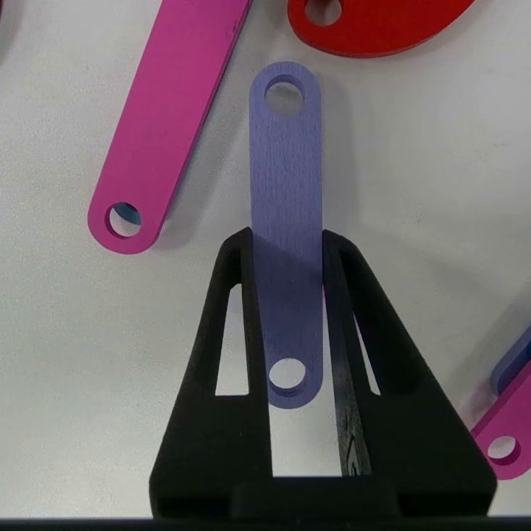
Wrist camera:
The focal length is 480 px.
Input: In the real world, how long is the short purple strip near (285, 163)? In centimetres, please. Round it.
Output: 9 cm
Input: Width of the short purple strip near (285, 163) please. In centimetres, please. Round it.
Output: 2 cm
Input: The pink strip near (175, 111) is how far from the camera? In centimetres, please. Round it.
Output: 12 cm
Input: How far from the camera would you say the short purple strip near (285, 163) is? In centimetres, please. Round it.
Output: 12 cm
